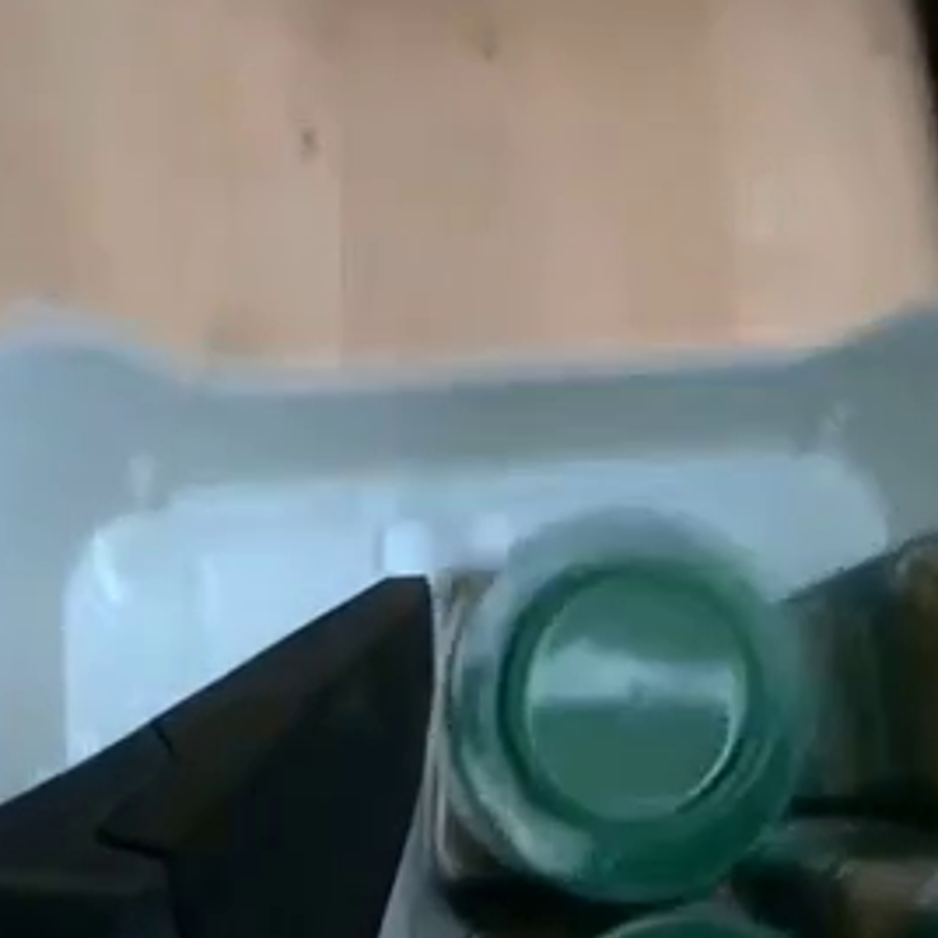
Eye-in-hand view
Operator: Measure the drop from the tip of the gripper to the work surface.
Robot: 143 mm
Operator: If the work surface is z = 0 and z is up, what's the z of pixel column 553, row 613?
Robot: 110 mm
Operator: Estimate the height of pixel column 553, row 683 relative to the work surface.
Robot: 111 mm
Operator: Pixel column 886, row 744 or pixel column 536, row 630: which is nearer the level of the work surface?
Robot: pixel column 886, row 744
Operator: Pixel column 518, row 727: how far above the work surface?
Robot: 111 mm
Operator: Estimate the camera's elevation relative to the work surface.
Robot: 246 mm
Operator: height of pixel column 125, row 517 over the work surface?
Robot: 0 mm
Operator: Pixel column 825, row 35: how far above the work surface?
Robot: 0 mm
